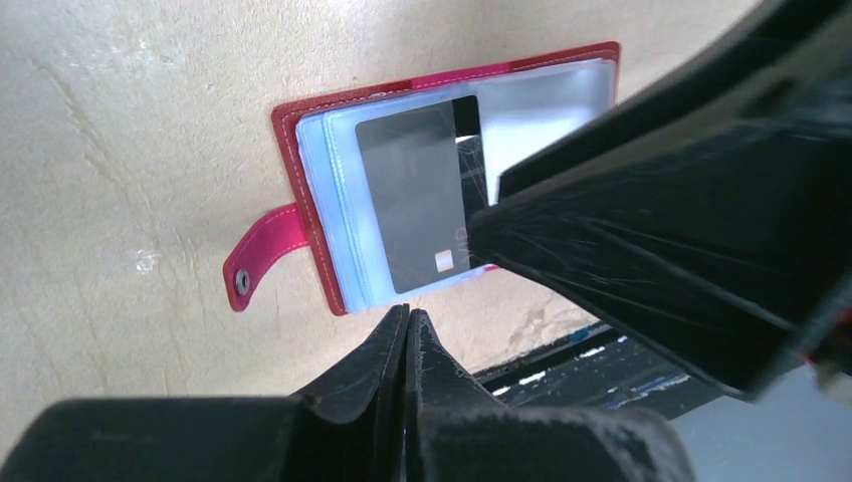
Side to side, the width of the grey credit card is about 5.3 cm.
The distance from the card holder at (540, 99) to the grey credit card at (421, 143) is 6.0 cm.
